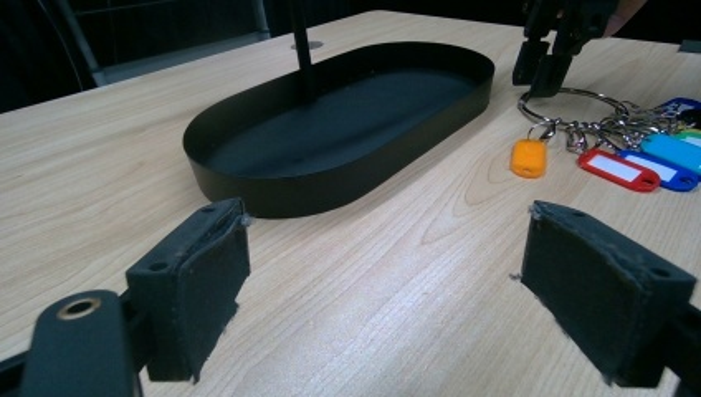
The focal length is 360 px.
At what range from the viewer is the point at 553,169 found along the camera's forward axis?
24.9 centimetres

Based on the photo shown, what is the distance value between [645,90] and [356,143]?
0.950 feet

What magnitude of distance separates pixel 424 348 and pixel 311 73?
27.2 cm

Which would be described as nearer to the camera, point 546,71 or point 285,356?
point 285,356

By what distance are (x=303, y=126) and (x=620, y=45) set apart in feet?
1.406

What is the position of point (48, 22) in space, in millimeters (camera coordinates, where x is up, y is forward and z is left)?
(698, 1410, 1194)

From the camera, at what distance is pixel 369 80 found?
40.1 centimetres

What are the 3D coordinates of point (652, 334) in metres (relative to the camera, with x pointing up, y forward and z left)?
(-0.023, 0.061, -0.052)

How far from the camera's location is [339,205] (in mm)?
229

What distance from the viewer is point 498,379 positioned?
142 millimetres

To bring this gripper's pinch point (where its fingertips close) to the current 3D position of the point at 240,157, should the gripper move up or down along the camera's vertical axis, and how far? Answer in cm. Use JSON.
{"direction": "up", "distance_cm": 4.0}

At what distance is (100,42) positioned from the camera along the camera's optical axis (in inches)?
59.18

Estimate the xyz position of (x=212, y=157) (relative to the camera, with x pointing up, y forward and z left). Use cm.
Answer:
(3.2, 28.2, 10.9)

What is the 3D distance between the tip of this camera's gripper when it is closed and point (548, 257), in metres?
0.048

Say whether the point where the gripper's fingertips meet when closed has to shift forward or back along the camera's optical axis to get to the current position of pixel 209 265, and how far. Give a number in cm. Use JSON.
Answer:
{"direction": "back", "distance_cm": 3.8}

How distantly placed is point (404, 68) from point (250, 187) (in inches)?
10.94

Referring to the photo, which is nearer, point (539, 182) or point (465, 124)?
point (539, 182)

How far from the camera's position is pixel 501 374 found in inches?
5.64

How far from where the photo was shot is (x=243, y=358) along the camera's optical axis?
155 mm

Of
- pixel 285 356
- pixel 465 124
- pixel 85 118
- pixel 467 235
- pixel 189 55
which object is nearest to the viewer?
pixel 285 356

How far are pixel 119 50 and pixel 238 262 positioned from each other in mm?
1882

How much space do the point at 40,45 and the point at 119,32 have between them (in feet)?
0.934

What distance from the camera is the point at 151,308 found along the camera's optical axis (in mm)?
65

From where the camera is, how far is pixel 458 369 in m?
0.146

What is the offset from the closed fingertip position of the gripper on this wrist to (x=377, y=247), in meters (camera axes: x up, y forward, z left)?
(-0.020, 0.088, -0.006)

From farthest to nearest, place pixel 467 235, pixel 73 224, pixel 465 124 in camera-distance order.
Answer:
pixel 465 124
pixel 73 224
pixel 467 235

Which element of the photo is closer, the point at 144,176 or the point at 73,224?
the point at 73,224
